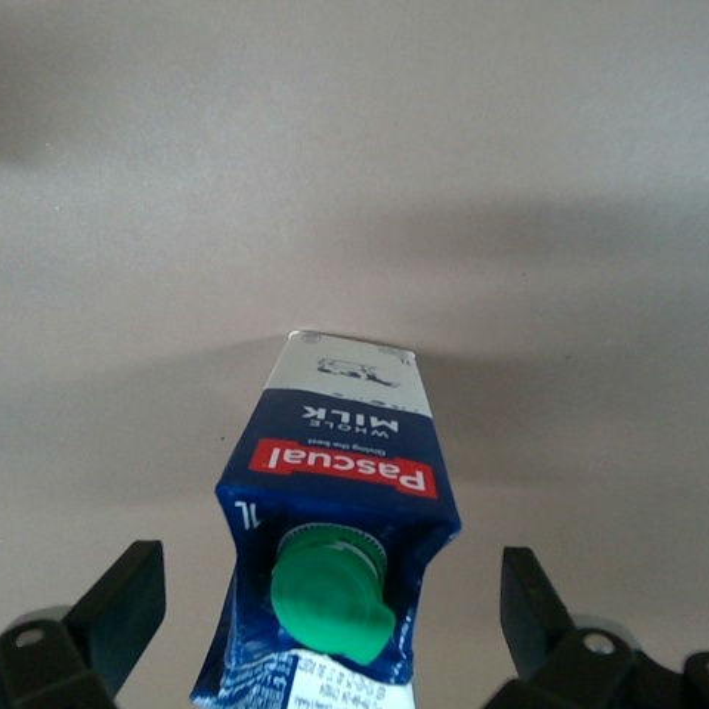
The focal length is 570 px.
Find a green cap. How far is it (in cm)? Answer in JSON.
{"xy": [330, 567], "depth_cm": 14.8}
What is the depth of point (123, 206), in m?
0.318
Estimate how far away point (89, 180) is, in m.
0.313
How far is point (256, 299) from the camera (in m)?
0.334
